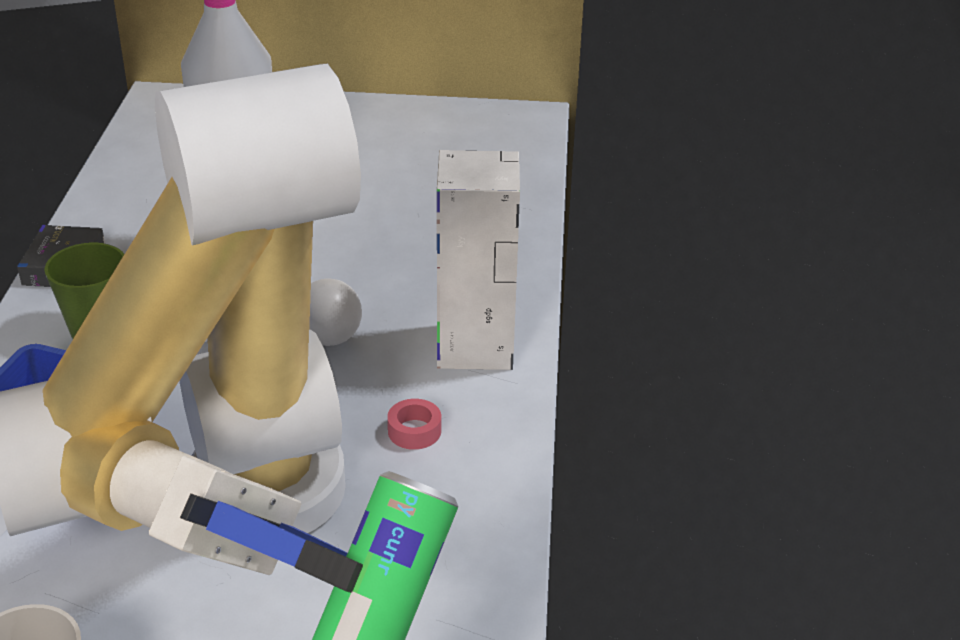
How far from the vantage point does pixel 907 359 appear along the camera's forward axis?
2.52 metres

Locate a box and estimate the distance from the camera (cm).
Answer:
[477,258], 124.2 cm

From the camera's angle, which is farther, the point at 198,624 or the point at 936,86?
the point at 936,86

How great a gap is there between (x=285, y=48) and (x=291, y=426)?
80.6 cm

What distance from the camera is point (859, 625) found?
2.00 m

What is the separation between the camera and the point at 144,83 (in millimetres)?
1793

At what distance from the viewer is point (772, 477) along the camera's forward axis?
225.6cm

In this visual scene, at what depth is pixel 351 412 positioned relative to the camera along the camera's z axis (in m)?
1.27

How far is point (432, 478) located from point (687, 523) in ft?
3.47

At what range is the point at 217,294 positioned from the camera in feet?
2.97

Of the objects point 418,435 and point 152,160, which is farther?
point 152,160

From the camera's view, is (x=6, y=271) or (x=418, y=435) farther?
(x=6, y=271)

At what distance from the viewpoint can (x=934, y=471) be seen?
7.463 feet

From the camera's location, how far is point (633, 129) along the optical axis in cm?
320.9

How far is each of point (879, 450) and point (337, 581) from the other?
5.560 ft

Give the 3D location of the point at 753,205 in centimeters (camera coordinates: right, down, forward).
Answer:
(59.6, -25.0, 294.4)

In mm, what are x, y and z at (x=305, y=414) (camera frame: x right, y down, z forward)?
(-140, 76, 1084)

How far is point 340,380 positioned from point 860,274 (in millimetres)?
1704
